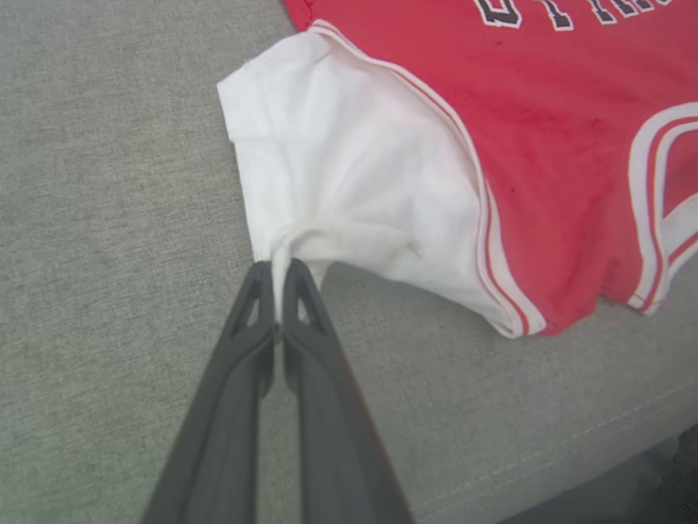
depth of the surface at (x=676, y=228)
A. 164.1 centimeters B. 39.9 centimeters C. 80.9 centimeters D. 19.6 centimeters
D. 19.6 centimeters
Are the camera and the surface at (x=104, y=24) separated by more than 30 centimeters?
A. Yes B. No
B. No
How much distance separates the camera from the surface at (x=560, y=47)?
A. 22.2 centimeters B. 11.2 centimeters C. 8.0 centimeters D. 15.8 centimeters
A. 22.2 centimeters
